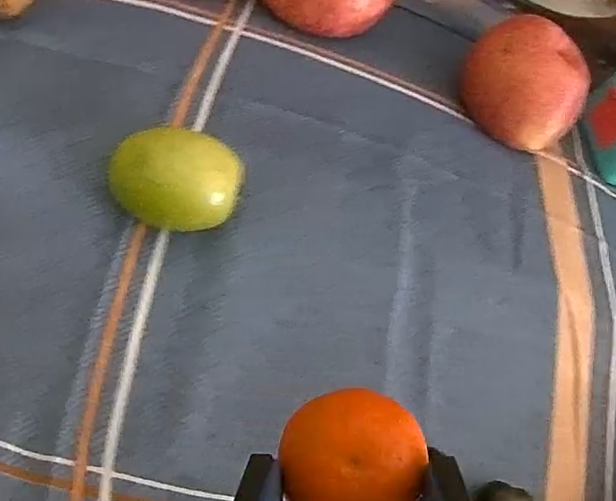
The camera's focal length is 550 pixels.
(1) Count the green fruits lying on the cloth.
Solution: One green fruit
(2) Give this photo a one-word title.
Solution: Fruit
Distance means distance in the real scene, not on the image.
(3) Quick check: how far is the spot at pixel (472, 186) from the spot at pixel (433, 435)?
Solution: Approximately 13.1 cm.
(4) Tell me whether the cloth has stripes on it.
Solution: Yes, the cloth has stripes on it.
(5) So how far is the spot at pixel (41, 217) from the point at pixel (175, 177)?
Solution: Roughly 5.7 cm.
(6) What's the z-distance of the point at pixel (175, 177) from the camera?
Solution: Looks like 19.1 cm.
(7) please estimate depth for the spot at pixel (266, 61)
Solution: I'd estimate 26.7 cm.
